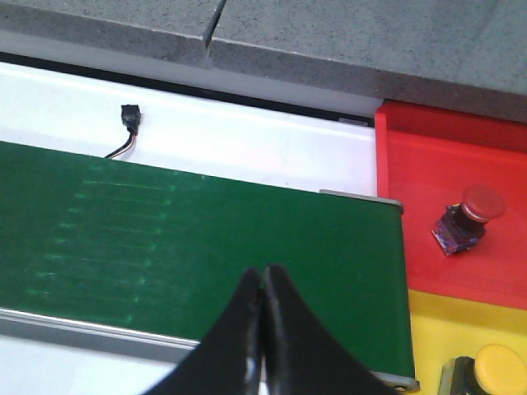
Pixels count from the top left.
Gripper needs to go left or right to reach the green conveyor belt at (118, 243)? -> left
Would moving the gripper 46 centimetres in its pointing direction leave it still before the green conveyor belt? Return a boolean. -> false
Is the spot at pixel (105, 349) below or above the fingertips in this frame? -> below
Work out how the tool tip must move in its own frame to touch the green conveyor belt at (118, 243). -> 12.0 centimetres left; 8.7 centimetres down; 19.5 centimetres forward
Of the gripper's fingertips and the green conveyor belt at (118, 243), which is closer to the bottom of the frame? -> the gripper's fingertips
